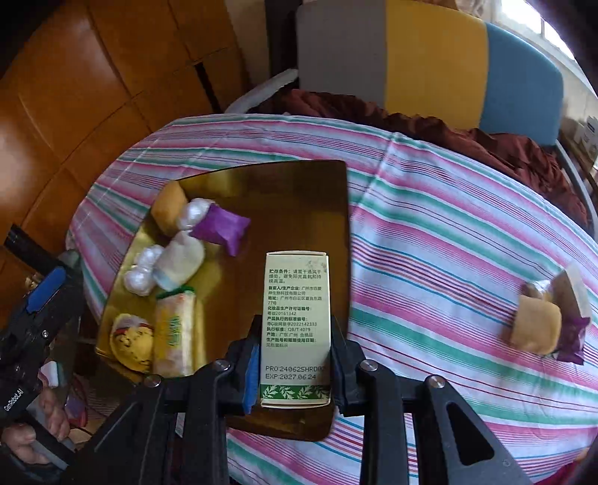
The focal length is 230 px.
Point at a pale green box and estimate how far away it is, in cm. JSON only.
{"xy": [296, 328], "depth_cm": 9.8}
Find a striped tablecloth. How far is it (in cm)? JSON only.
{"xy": [448, 231], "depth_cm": 23.8}
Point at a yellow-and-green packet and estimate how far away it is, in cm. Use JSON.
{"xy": [175, 331], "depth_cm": 20.6}
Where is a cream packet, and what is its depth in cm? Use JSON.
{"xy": [181, 267], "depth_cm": 23.7}
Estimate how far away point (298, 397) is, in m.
0.09
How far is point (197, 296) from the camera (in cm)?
25.5
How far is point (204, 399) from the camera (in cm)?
5.9
